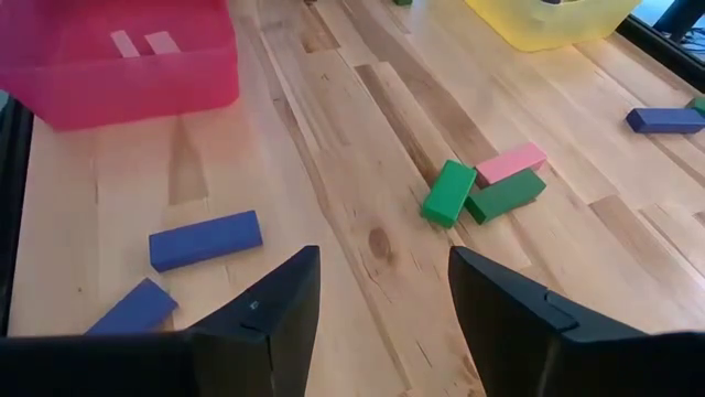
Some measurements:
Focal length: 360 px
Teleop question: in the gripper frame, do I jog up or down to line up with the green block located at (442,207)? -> Down.
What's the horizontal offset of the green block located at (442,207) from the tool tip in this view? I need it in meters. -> Right 0.057 meters.
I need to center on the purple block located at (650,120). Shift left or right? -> Right.
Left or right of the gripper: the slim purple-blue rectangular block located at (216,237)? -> Left.
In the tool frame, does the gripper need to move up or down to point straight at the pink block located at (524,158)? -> Down.
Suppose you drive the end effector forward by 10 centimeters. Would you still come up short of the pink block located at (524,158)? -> Yes.
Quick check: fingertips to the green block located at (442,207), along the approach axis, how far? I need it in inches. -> 6.9 inches.
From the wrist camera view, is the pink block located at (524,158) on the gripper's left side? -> No.
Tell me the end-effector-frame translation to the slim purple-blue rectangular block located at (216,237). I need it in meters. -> Left 0.114 meters, down 0.061 meters, forward 0.136 meters.
